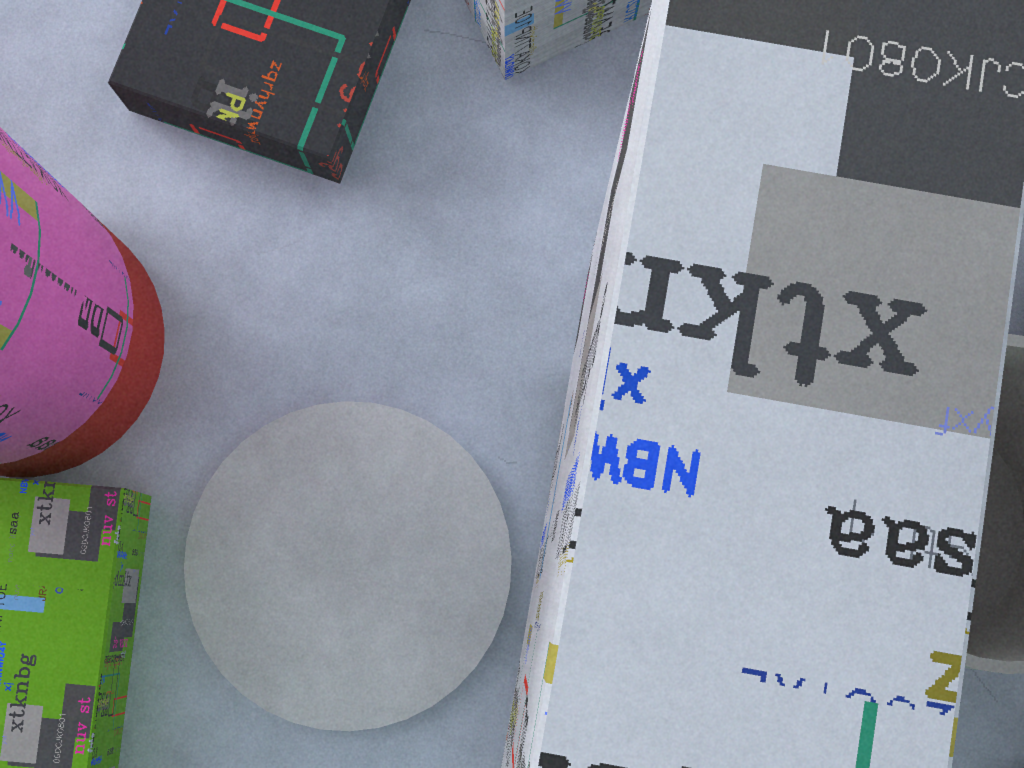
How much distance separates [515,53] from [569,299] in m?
0.08

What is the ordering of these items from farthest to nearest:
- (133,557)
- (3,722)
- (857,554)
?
(133,557) > (3,722) > (857,554)

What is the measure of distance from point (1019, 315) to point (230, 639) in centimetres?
25.7

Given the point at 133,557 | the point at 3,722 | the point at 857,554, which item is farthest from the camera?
the point at 133,557

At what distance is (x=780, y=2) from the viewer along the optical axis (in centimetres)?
20.2

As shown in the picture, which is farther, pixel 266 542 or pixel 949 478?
pixel 266 542

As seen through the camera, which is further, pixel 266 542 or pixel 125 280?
pixel 266 542

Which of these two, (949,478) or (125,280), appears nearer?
(949,478)

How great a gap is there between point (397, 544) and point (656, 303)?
0.896ft

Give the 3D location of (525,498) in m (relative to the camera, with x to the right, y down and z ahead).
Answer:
(0.004, 0.036, 0.462)

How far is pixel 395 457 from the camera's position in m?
0.46

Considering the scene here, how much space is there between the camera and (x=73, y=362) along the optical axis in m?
0.39

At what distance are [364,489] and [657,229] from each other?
0.28m

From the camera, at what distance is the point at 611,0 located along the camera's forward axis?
0.46 metres

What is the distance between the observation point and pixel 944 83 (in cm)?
20.0

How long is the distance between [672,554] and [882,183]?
5.8cm

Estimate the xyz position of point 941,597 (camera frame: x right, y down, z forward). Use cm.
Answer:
(5.6, 2.8, 18.9)

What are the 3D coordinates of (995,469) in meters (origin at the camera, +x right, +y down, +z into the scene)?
(0.153, 0.027, 0.459)

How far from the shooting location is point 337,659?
45.0 cm

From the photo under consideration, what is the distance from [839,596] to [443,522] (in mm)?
275

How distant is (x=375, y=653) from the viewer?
45.0 cm

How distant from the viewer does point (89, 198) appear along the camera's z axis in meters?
0.48

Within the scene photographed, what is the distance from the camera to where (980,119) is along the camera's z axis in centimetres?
19.9
